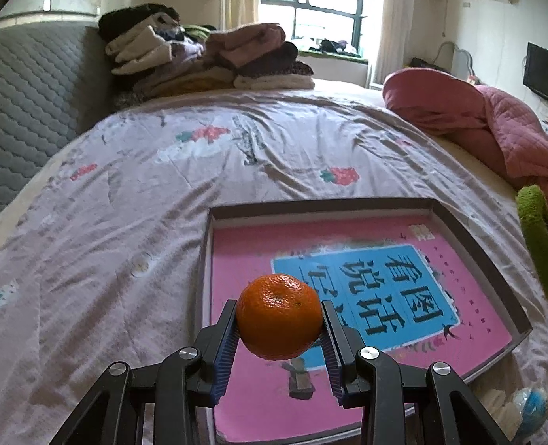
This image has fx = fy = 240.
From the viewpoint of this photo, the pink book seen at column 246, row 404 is 13.0 cm away.
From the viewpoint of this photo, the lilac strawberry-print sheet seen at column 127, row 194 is 31.6 cm away.
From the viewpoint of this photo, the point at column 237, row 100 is 69.4 cm away.
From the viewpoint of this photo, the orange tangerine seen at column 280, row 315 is 9.2 cm away.
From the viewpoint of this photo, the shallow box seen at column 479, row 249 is 21.3 cm away.
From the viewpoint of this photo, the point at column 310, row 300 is 10.0 cm away.
